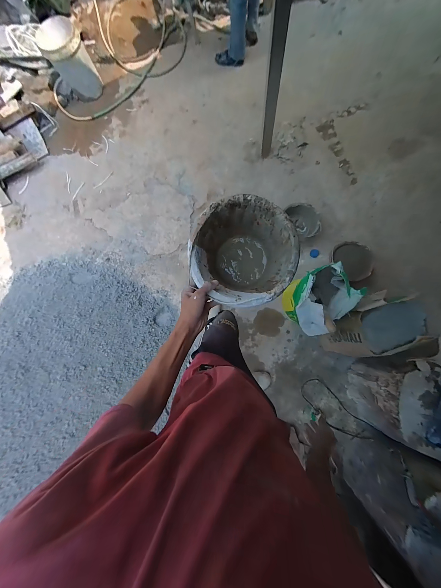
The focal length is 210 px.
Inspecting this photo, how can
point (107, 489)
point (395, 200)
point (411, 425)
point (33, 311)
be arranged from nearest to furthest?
1. point (107, 489)
2. point (411, 425)
3. point (33, 311)
4. point (395, 200)

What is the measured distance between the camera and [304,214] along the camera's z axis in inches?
53.13

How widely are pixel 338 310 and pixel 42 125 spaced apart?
2.507 meters

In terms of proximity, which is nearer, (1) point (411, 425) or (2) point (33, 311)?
(1) point (411, 425)

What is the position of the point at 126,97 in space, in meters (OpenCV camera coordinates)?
(-0.757, -1.588, 1.700)

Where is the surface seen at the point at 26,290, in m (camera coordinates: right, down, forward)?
(-1.297, -0.026, 1.406)

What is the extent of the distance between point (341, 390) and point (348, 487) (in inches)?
18.68

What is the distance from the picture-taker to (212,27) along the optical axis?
5.763 feet

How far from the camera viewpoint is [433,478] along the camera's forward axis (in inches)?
30.21

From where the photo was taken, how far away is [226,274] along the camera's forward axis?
634 millimetres

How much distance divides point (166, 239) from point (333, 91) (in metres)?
1.676

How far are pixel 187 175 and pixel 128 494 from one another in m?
1.761

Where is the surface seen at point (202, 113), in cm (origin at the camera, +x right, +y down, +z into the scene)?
(-14.2, -140.7, 164.0)

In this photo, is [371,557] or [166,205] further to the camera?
[166,205]

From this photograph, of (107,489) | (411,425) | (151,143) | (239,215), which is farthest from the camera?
(151,143)

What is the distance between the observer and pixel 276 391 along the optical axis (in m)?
1.324

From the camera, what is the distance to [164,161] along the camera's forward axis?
1601mm

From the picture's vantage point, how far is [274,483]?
233mm

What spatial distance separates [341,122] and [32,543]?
2.290 meters

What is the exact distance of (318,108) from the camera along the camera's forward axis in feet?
5.059

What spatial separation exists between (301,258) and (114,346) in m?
1.325

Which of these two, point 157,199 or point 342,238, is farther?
point 157,199

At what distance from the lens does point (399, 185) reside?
4.777 feet
